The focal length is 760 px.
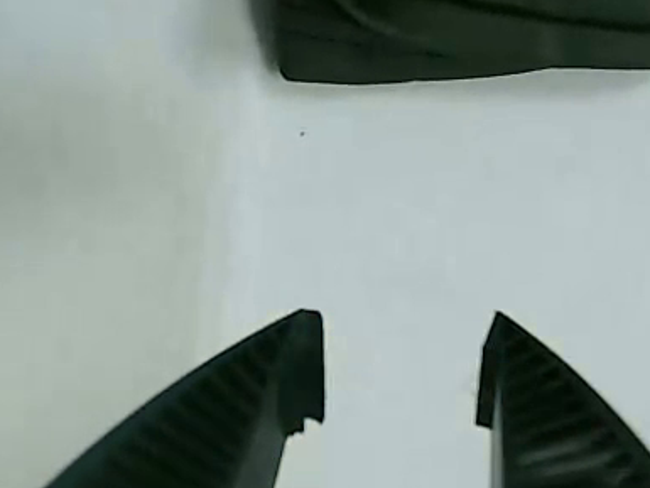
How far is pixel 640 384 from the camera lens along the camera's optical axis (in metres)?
0.248

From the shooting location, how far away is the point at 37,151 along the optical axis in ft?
0.585

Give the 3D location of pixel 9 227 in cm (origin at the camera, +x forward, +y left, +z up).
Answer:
(17.7, 7.1, 0.4)

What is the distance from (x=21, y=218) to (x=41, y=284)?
1.6cm

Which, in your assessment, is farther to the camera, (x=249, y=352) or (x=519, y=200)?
(x=519, y=200)

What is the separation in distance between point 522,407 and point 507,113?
0.137 meters

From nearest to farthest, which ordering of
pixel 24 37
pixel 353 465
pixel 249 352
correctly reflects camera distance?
pixel 249 352, pixel 24 37, pixel 353 465

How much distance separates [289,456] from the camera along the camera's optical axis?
0.205 m

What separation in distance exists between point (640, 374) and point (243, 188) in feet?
0.483

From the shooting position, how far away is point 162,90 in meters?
0.188

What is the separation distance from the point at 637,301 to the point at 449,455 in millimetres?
82

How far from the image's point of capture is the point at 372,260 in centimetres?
21.0

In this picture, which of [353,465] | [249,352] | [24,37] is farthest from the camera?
[353,465]

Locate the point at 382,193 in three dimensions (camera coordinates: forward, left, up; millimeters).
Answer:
(211, -16, 14)

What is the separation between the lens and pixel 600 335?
24.1 cm

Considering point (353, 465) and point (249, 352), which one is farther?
point (353, 465)

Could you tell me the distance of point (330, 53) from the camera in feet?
0.613

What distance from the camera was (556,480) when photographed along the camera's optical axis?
90 mm

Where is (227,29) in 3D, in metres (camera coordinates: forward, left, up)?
(0.193, 0.025, 0.054)

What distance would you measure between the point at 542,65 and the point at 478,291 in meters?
0.067

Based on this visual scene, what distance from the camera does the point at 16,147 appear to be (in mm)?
177

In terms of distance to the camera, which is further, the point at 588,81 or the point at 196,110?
the point at 588,81

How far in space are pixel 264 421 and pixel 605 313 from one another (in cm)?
16.6
